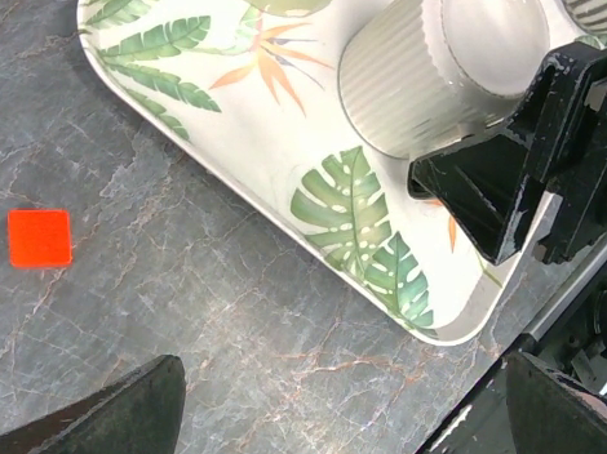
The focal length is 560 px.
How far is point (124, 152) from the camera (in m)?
0.296
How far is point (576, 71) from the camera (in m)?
0.198
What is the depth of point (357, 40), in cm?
33.4
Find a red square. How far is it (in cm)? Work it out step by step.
Location: (40, 237)
Opposite edges: (40, 209), (40, 268)
Apparent size = 268 - 209 = 59 px
True size ≈ 2.7 cm
Depth = focal length × true size / apparent size = 560 × 2.7 / 59 = 25.6 cm
